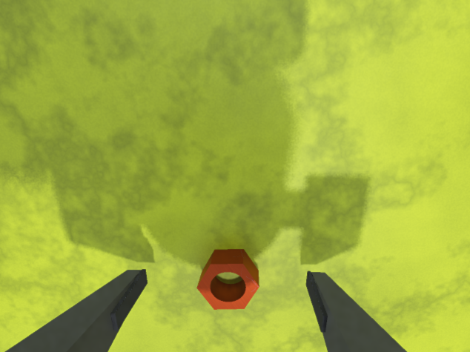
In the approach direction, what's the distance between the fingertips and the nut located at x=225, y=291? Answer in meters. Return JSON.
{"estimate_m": 0.006}
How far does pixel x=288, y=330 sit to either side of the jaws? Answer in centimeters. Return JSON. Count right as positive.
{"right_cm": 3.3}
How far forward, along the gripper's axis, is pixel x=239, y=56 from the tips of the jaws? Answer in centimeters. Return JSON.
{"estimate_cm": 1.2}
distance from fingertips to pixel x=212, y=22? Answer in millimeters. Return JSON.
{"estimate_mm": 106}
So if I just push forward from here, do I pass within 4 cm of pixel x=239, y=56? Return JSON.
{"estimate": false}
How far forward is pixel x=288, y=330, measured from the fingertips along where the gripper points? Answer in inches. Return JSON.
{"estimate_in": 0.5}
